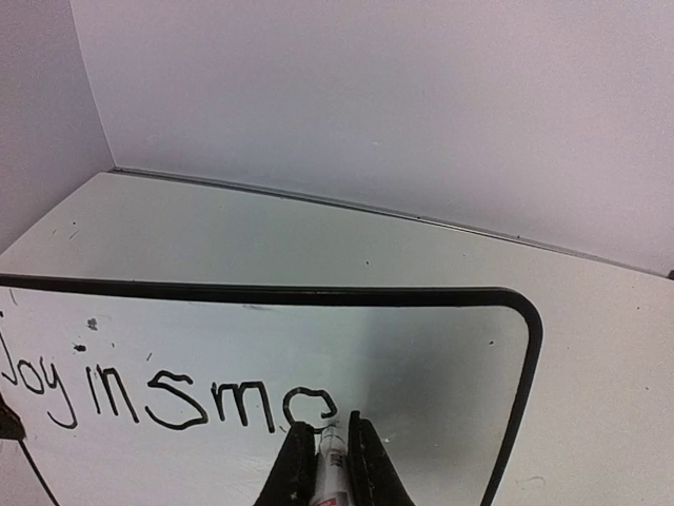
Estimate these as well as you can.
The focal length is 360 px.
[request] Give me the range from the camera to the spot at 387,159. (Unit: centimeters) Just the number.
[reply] 49.6
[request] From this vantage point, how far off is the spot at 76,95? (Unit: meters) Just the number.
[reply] 0.586
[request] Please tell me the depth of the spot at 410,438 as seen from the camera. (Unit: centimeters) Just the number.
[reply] 12.9
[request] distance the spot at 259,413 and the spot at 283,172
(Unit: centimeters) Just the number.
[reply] 48.9
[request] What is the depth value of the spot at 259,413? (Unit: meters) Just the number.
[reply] 0.132
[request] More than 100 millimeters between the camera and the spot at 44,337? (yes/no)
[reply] yes
